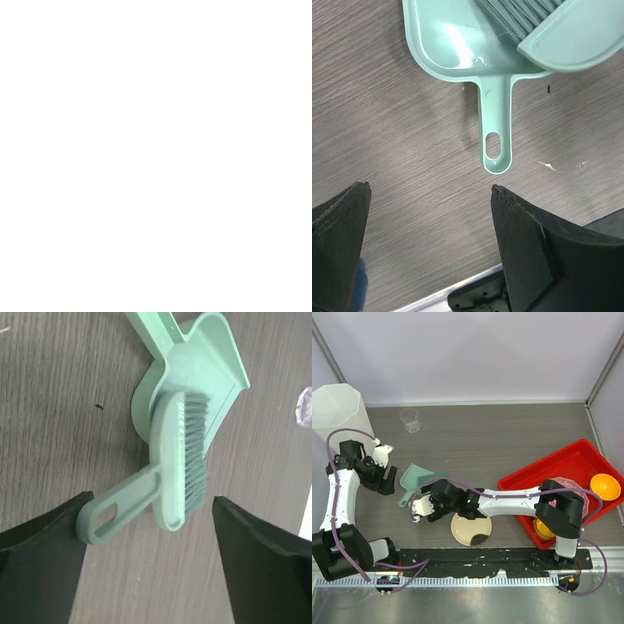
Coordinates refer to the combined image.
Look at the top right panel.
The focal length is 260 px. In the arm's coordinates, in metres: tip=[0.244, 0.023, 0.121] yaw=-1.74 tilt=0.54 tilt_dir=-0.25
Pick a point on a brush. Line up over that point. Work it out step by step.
Brush: pixel (579, 32)
Going straight down, the gripper lands at: (426, 139)
Offset right in the image ≈ 0.109 m
Offset up in the image ≈ 0.091 m
Image right, in the arm's axes = (cos(yaw), sin(yaw)) = (cos(-1.74), sin(-1.74)) = (-0.168, -0.986)
Image up, in the arm's axes = (-sin(yaw), cos(yaw)) = (0.986, -0.168)
Move = offset right · image right + offset up · image up = 0.109 · (-0.168, -0.986) + 0.091 · (0.986, -0.168) = (0.071, -0.123) m
New position = tip + move = (0.244, 0.023) + (0.071, -0.123) = (0.315, -0.100) m
Distance to move = √(0.071² + (-0.123)²) = 0.142 m
Lined up before the move (within 0.02 m)? 0.142 ≥ 0.02, so no
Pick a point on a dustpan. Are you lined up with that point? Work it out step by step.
Dustpan: pixel (456, 39)
Going straight down, the gripper lands at: (426, 139)
Offset right in the image ≈ 0.026 m
Offset up in the image ≈ 0.090 m
Image right, in the arm's axes = (cos(yaw), sin(yaw)) = (cos(-1.74), sin(-1.74)) = (-0.168, -0.986)
Image up, in the arm's axes = (-sin(yaw), cos(yaw)) = (0.986, -0.168)
Move = offset right · image right + offset up · image up = 0.026 · (-0.168, -0.986) + 0.090 · (0.986, -0.168) = (0.084, -0.041) m
New position = tip + move = (0.244, 0.023) + (0.084, -0.041) = (0.328, -0.018) m
Distance to move = √(0.084² + (-0.041)²) = 0.093 m
Lined up (within 0.02 m)? 0.093 ≥ 0.02, so no
